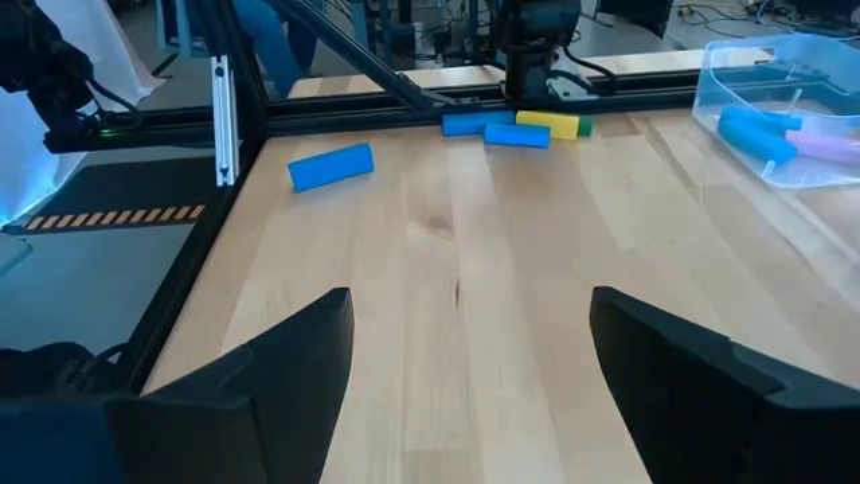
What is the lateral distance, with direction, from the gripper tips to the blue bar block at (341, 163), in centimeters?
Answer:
left 10.6 cm
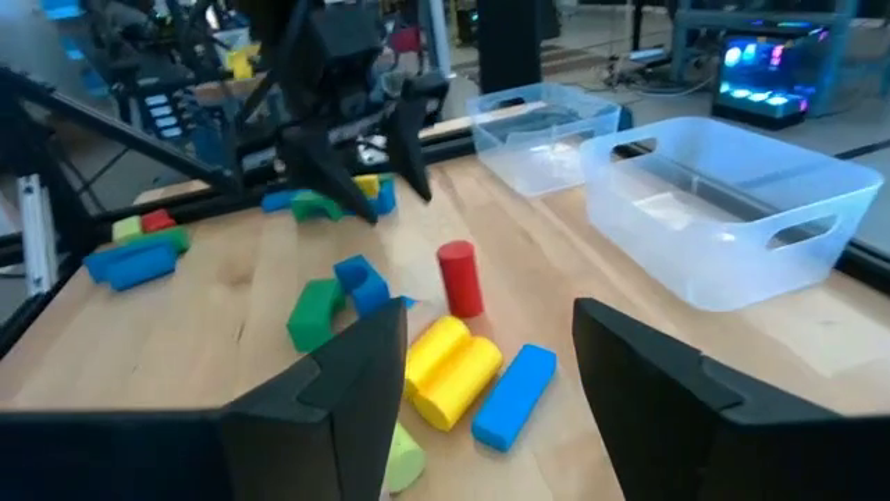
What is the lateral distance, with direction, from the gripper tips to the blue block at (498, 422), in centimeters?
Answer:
right 2.1 cm
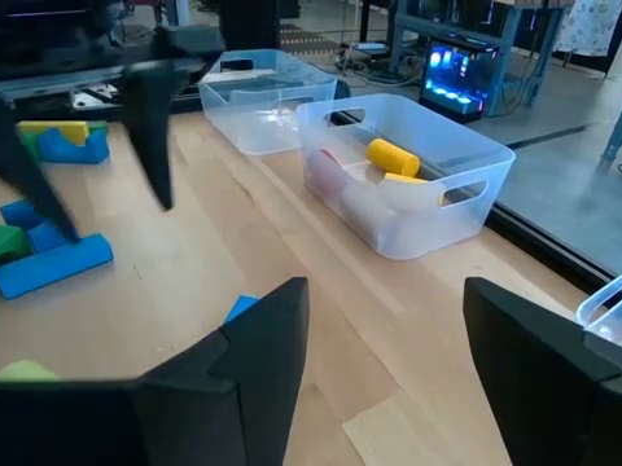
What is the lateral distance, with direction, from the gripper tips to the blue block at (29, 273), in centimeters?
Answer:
left 24.4 cm
